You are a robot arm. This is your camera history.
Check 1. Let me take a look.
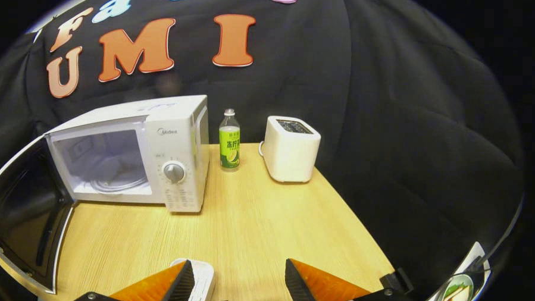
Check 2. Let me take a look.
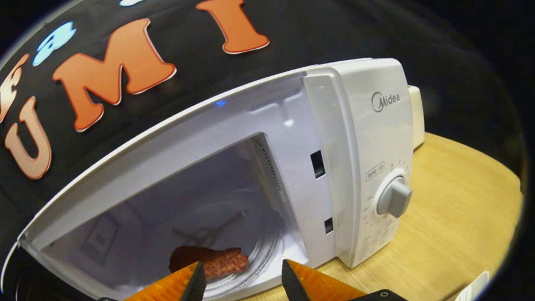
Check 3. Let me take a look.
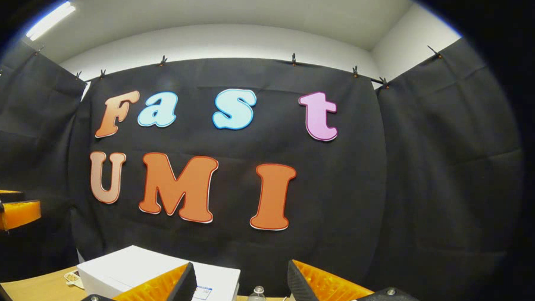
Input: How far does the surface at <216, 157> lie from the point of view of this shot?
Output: It's 73.5 cm away.
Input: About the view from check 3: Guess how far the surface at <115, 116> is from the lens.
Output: It's about 76.9 cm away.
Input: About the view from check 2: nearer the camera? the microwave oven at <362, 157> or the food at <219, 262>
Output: The microwave oven is in front.
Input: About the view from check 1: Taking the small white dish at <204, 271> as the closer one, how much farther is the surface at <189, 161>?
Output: Looks like 9.7 cm.
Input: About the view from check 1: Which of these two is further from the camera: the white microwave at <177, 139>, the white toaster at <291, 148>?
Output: That would be the white toaster.
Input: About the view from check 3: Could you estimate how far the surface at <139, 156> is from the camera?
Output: I'd say 72.9 cm.
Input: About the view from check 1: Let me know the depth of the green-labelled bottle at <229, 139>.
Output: Around 53.1 cm.
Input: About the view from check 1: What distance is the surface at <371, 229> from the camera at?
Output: The surface at <371, 229> sits about 71.5 cm away.
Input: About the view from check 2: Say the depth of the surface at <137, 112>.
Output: Roughly 41.1 cm from the viewpoint.
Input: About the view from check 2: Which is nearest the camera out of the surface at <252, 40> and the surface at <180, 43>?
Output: The nearer one is the surface at <180, 43>.
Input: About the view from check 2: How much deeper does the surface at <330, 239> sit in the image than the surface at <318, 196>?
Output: Estimated 3.0 cm.
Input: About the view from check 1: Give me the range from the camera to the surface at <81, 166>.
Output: Approximately 35.1 cm.
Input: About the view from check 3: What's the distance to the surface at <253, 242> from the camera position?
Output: Somewhere near 65.4 cm.
